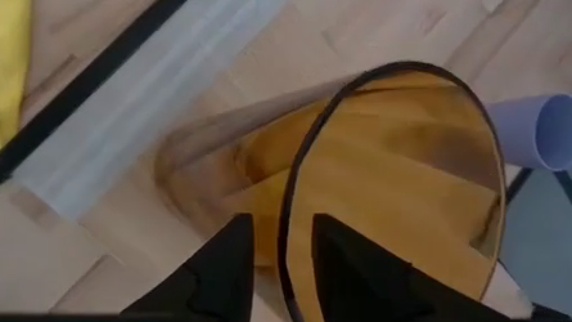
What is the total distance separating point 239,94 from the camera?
0.266 meters

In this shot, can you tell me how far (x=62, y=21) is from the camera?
13.58 inches

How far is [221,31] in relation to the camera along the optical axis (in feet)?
0.845

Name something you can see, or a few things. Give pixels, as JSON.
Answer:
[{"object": "cup", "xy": [383, 206]}]

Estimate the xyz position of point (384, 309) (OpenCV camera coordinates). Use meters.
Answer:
(0.015, 0.022, 0.064)

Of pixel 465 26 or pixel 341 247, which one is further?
pixel 465 26

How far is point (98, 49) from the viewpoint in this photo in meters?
0.359

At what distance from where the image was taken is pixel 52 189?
21.9cm

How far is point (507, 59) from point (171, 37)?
1.652 feet

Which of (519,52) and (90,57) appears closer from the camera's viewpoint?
(90,57)

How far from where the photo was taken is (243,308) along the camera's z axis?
0.082 m

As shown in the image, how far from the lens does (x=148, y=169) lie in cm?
24.2

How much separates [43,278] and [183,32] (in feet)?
0.852

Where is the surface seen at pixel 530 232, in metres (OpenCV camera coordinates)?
(1.193, 0.351, 2.154)

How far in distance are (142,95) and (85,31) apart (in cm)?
16.8

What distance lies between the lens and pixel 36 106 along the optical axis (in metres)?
0.340

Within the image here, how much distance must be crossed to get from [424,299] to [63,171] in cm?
21.3

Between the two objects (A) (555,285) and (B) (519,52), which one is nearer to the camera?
(B) (519,52)
